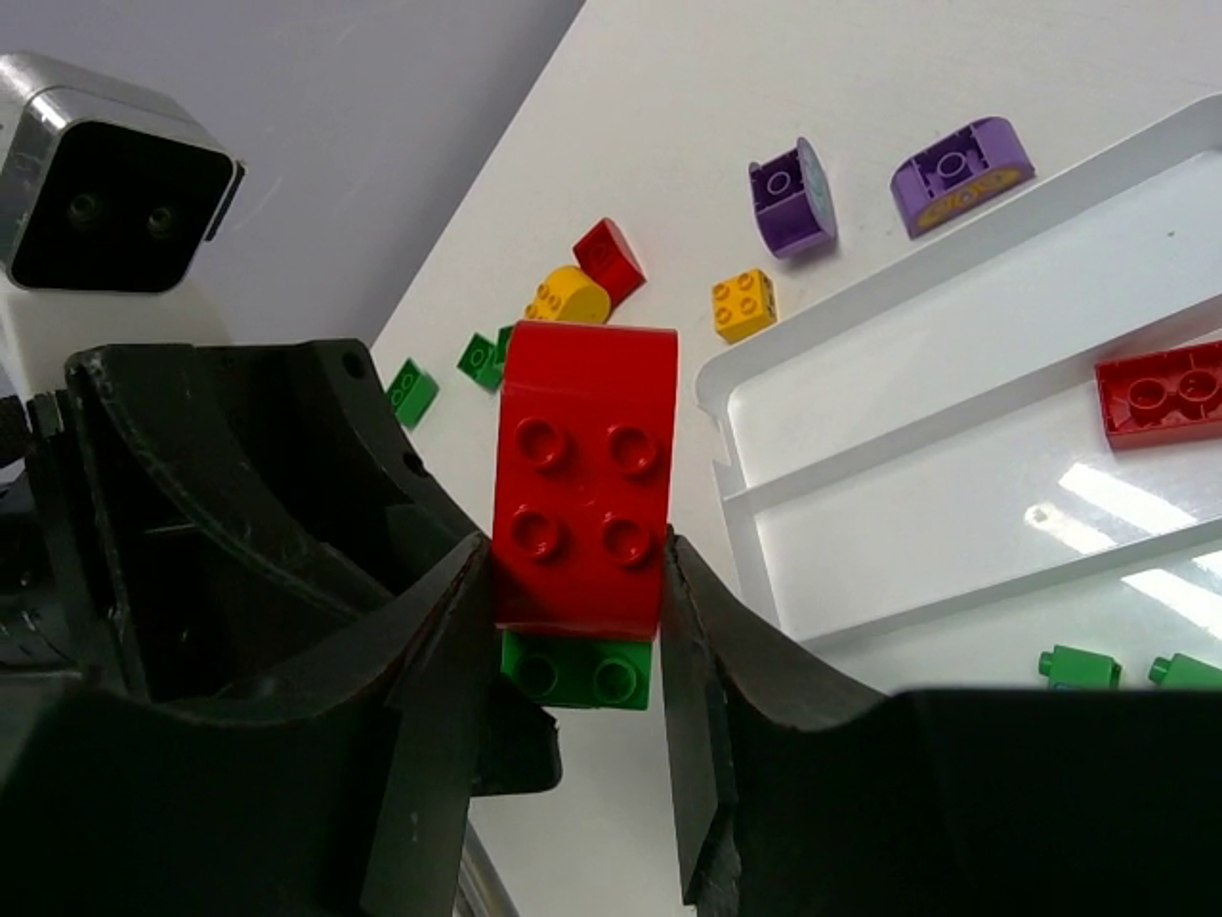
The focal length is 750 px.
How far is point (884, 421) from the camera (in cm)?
37.8
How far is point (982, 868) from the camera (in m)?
0.030
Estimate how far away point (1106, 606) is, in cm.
29.9
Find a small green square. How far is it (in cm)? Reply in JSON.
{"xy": [558, 669], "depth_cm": 15.1}
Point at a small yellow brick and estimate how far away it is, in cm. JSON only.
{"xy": [745, 306], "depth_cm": 43.0}
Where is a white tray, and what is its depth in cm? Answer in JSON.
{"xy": [936, 514], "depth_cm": 35.0}
